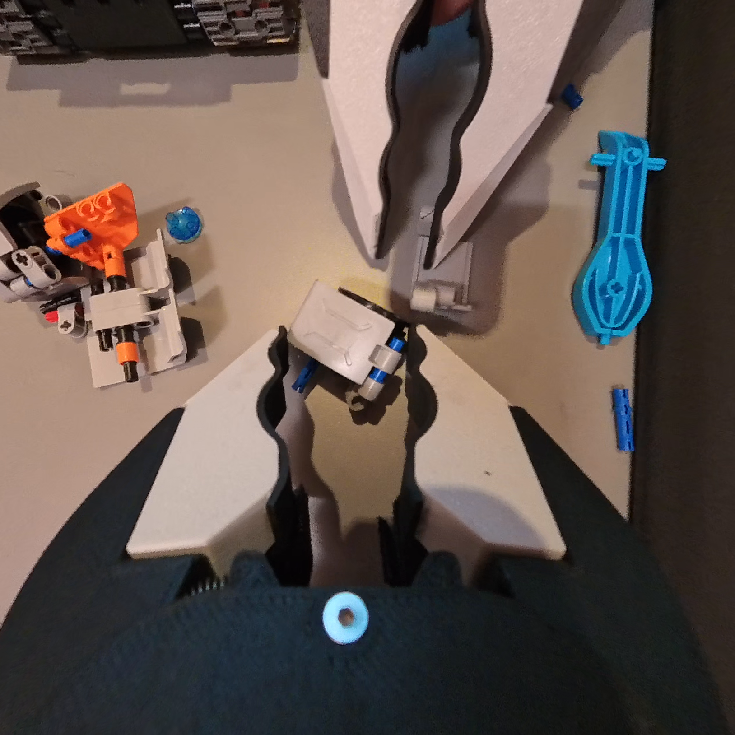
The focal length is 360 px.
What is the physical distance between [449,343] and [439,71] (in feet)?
0.446

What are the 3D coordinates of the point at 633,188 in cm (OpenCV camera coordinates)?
(10.9, -7.5, 15.6)

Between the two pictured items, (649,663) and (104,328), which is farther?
(104,328)

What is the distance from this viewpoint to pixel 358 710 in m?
0.042

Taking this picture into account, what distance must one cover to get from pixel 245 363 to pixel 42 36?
0.203m

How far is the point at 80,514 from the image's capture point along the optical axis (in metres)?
0.064

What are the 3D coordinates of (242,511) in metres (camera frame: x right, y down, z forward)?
(-0.023, 0.026, 0.066)

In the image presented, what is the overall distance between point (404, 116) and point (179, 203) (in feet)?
0.381

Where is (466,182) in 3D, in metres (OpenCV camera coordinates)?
(0.033, -0.063, 0.125)

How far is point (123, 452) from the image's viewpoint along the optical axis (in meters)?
0.151

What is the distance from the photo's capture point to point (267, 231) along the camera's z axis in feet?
0.547

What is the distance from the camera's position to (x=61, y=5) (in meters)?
0.152

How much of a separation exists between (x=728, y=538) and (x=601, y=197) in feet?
0.452

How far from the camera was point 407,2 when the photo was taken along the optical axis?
0.323 feet

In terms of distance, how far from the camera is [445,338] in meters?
0.158

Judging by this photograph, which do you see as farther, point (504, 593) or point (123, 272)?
point (123, 272)

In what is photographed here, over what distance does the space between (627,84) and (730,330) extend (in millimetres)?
125

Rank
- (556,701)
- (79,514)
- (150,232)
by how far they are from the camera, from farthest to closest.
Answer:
(150,232), (79,514), (556,701)

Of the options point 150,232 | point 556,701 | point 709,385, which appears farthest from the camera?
point 150,232

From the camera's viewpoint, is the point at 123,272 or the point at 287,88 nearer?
the point at 123,272

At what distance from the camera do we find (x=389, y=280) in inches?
6.38

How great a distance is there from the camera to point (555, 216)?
0.543ft

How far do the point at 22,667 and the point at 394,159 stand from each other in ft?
0.640
